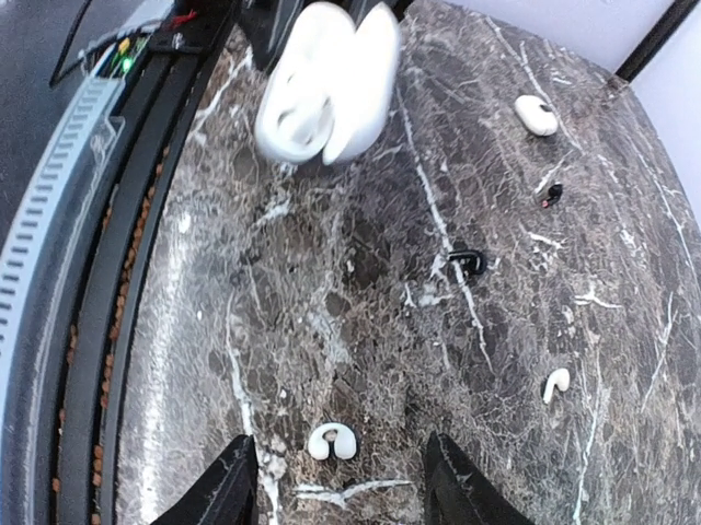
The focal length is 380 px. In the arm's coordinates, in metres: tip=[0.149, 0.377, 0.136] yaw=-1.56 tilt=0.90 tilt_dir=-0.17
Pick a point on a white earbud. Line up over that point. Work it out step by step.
White earbud: at (336, 432)
Going straight down, the gripper lands at: (296, 438)
Gap right in the image ≈ 0.024 m
Gap up in the image ≈ 0.004 m
Image right, in the arm's axes = (cos(yaw), sin(yaw)) = (cos(-1.56), sin(-1.56)) = (0.011, -1.000)
Image up, in the arm's axes = (-sin(yaw), cos(yaw)) = (1.000, 0.011)
Move = gap right · image right + gap up · image up = 0.024 · (0.011, -1.000) + 0.004 · (1.000, 0.011) = (0.004, -0.024) m
Goal = tip + move = (0.149, 0.377) + (0.004, -0.024) = (0.153, 0.353) m
Distance to move = √(0.004² + (-0.024)²) = 0.024 m
Lined up already (within 0.02 m)? 0.024 ≥ 0.02, so no
